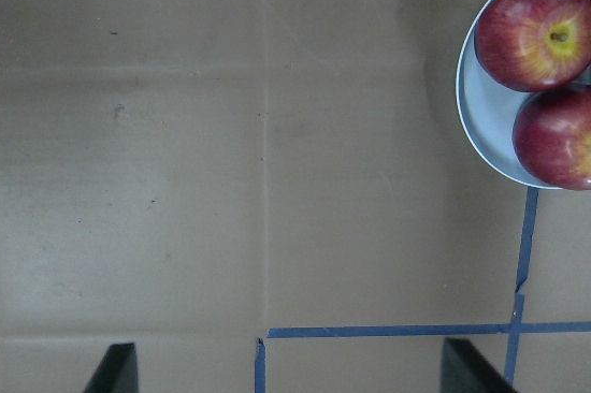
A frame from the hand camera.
Prompt: For alignment with the plate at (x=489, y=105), how should the TCP move sideways and vertically in the tool frame?
A. 183 millimeters left, 90 millimeters up
B. 183 millimeters right, 90 millimeters down
C. 183 millimeters right, 90 millimeters up
D. 183 millimeters left, 90 millimeters down
Response: C.

Prompt: Along the approach direction, how far is the plate past the fingertips?
A. 101 millimeters
B. 254 millimeters
C. 160 millimeters
D. 63 millimeters
Response: B.

